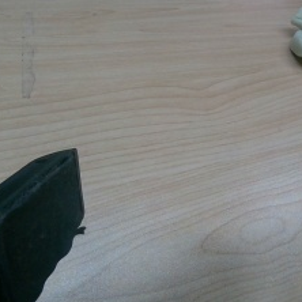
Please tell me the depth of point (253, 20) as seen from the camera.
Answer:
31.9 centimeters
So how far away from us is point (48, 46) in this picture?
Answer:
26.7 centimeters
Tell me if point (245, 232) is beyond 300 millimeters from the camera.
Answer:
nope
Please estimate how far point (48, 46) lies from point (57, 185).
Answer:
22.2 centimeters
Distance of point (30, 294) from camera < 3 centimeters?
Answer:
nope
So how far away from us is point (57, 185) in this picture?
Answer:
7.9 centimeters
